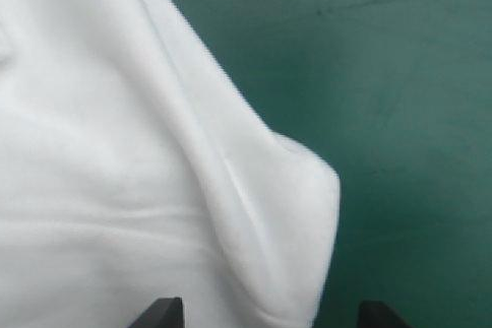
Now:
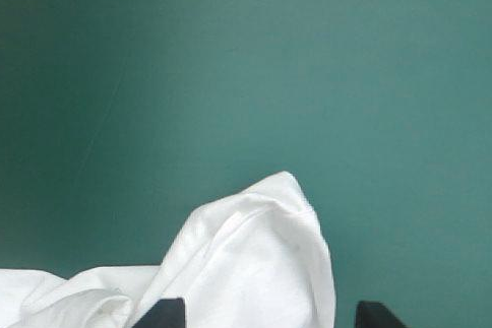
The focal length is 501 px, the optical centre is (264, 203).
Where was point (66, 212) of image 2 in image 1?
out of view
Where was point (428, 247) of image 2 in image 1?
out of view
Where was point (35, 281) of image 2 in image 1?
out of view
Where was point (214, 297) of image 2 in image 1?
out of view
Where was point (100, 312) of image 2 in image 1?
out of view
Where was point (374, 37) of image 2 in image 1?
out of view
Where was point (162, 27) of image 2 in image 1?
out of view
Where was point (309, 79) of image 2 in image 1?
out of view
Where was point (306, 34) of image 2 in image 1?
out of view
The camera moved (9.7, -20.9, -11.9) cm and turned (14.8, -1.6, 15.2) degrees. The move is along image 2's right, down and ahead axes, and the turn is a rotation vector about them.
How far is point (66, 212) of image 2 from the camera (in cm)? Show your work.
Same point in image 1: out of view, so can't triangulate
Estimated depth ≈ 24.6 cm
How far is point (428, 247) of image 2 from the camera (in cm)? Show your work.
Same point in image 1: out of view, so can't triangulate
Estimated depth ≈ 24.4 cm
